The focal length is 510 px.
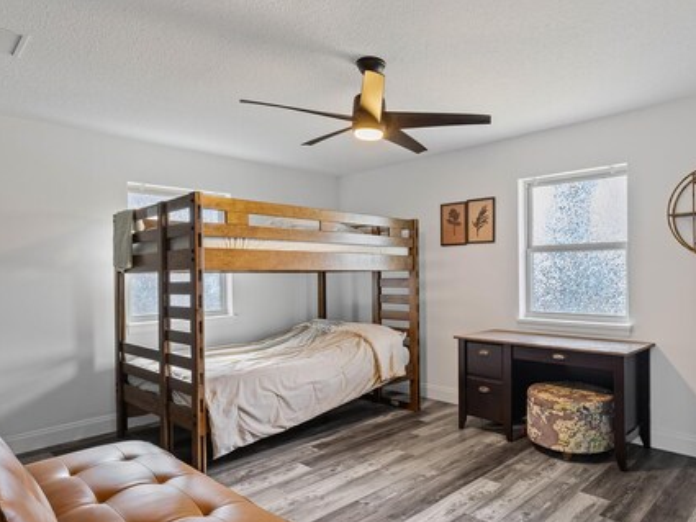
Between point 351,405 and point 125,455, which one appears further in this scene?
point 351,405

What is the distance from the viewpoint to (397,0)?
82.5 inches

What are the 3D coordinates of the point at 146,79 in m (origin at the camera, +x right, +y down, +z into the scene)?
(-1.09, -1.00, 3.01)

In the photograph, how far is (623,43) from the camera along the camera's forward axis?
2.33 metres

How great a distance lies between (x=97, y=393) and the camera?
4051mm

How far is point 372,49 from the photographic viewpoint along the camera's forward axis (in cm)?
253

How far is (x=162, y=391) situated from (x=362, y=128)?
2.13m

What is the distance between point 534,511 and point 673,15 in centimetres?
239

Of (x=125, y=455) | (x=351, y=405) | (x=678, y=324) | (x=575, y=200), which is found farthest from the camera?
(x=351, y=405)

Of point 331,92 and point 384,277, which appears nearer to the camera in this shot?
point 331,92

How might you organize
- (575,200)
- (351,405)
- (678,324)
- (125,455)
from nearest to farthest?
(125,455)
(678,324)
(575,200)
(351,405)

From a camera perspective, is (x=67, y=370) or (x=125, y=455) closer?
(x=125, y=455)

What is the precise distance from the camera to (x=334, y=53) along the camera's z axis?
8.49 feet

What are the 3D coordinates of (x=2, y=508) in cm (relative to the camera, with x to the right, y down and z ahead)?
(-62, 45, 102)

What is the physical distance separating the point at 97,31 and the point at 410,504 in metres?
2.69

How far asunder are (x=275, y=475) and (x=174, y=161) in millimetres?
2690

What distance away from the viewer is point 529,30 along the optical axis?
2.26m

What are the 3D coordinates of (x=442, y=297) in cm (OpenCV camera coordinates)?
(87, 33, 453)

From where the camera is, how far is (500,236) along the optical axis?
4.08m

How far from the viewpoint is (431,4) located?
2101 millimetres

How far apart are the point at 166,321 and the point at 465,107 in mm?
2370

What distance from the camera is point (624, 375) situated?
286 centimetres

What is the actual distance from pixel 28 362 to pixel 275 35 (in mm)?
2848
